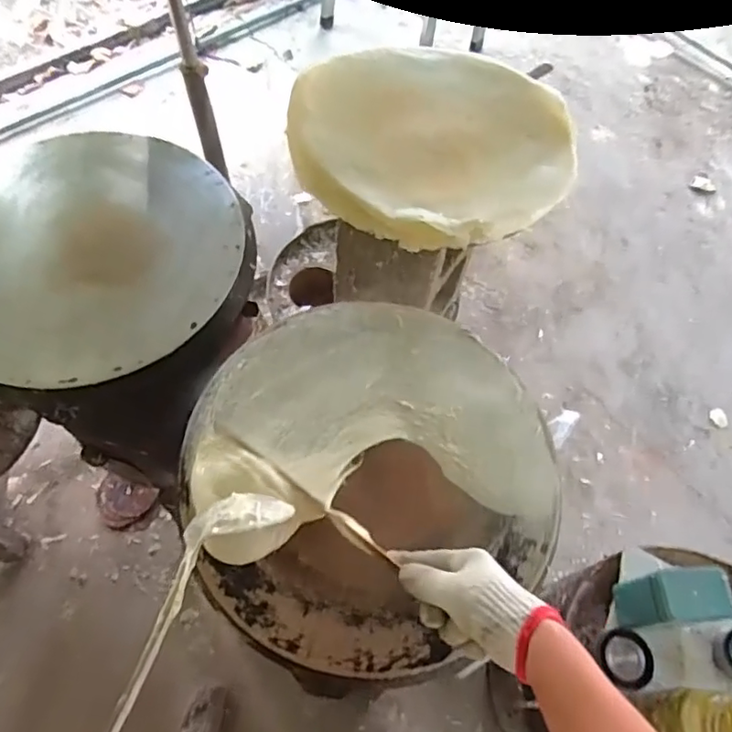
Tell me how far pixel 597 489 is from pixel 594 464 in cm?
6.7

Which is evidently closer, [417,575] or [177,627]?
[417,575]

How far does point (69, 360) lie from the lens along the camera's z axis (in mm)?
660

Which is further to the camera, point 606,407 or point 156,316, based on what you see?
point 606,407

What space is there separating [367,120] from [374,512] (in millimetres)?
533

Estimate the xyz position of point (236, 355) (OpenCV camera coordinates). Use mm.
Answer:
(-148, -12, 664)

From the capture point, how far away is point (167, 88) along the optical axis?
2167 mm

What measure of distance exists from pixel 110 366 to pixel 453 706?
1.03 m

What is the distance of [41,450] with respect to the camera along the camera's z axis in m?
1.46

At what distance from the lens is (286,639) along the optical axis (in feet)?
1.77

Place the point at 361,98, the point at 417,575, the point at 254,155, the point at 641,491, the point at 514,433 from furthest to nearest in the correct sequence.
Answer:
1. the point at 254,155
2. the point at 641,491
3. the point at 361,98
4. the point at 514,433
5. the point at 417,575

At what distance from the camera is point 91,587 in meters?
1.32

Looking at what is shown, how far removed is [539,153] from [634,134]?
1.71 metres

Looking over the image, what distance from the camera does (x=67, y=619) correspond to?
130.3cm

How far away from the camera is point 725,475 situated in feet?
4.97

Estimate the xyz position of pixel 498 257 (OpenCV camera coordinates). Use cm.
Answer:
(41.5, -34.0, 182.1)

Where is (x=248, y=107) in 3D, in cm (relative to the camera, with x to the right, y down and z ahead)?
(-44.8, -98.6, 221.3)

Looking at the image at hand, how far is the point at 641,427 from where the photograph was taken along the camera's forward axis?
155.0 cm

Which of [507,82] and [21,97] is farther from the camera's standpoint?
[21,97]

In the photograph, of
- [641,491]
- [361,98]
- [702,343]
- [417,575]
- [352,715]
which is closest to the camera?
[417,575]

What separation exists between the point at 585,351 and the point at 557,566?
0.61 meters

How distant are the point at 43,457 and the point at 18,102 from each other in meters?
1.47

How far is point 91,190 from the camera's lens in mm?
765
